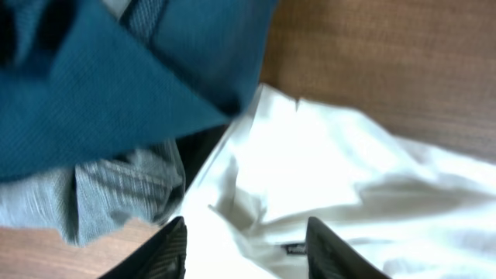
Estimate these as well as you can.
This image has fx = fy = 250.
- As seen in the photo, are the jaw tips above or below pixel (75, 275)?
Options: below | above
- above
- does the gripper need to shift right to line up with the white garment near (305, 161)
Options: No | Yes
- Yes
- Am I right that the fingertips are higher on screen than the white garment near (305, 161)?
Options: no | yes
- no
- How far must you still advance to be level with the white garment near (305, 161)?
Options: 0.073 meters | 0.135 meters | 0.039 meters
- 0.073 meters
